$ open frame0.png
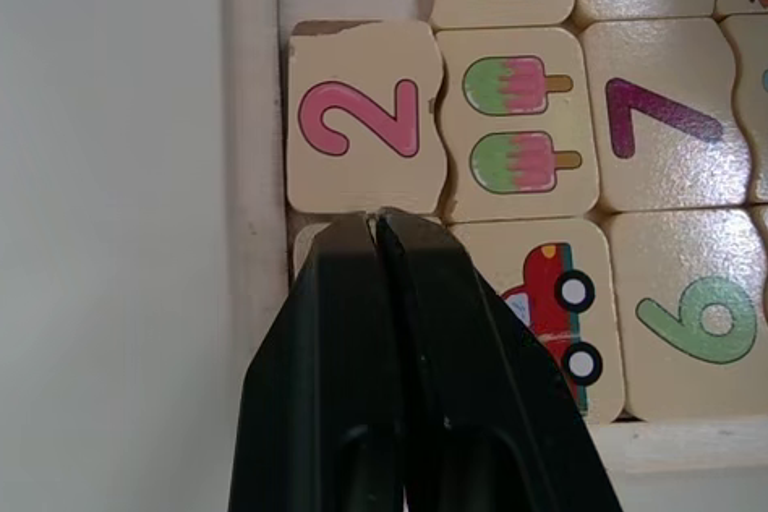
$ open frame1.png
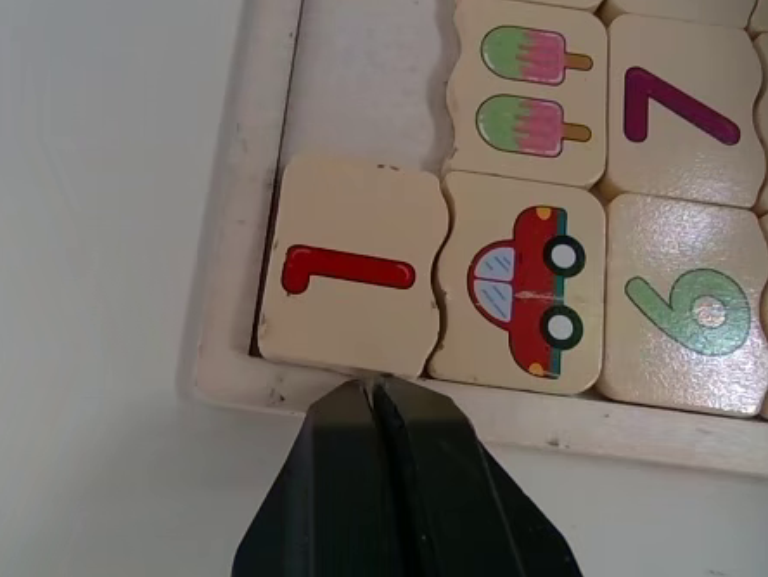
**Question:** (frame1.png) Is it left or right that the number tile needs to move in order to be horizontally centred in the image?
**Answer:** left

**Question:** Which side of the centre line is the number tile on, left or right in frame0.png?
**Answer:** right

